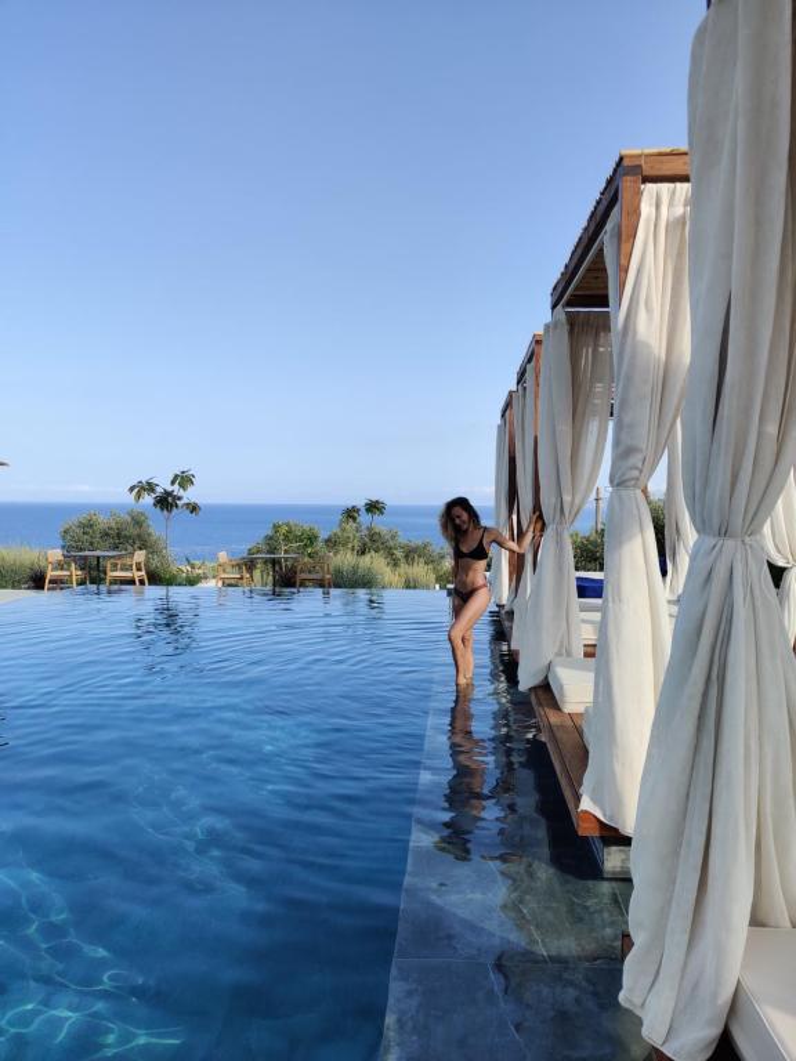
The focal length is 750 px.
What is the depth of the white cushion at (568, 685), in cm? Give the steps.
Endpoints: (571, 658), (571, 714)
Real span ≈ 30.8 cm
Span in the image = 714 − 658 = 56 px
Distance = focal length × real span ÷ span in the image = 750 × 30.8 ÷ 56 = 412.5 cm
